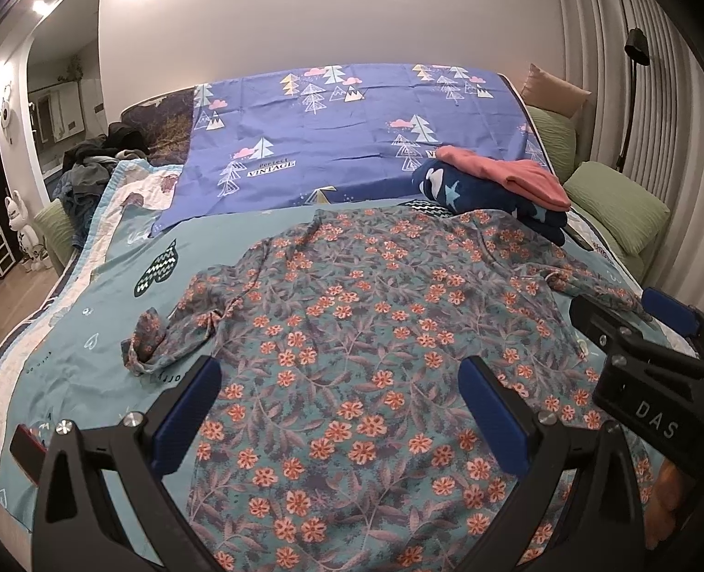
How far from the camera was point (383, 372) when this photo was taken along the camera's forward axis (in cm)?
24.3

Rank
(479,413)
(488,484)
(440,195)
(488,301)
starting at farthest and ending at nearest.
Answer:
1. (440,195)
2. (488,301)
3. (488,484)
4. (479,413)

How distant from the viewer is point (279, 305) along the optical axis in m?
0.324

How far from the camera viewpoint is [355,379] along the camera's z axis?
0.239 m

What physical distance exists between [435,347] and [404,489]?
0.137 m

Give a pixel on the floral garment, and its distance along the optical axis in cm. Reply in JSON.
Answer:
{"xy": [374, 311], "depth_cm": 30.6}

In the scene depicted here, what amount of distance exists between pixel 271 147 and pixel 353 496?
40.15 inches

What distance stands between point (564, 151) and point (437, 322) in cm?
137.2

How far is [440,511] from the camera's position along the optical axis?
14.1cm

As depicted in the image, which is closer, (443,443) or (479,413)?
(479,413)

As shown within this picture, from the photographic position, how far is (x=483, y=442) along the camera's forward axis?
182 millimetres

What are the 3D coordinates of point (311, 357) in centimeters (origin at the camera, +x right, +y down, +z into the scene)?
(-3.7, 6.8, 25.8)

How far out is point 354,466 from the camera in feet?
0.586

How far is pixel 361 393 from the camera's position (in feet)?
0.749

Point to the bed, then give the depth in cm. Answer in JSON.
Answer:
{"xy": [98, 311], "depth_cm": 46.9}

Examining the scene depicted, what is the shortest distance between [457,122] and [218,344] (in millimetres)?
1109

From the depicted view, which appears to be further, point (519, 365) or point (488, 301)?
point (488, 301)

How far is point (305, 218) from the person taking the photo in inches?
19.82

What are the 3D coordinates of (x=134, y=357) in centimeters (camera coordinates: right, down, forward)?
(-26.3, 8.9, 26.1)
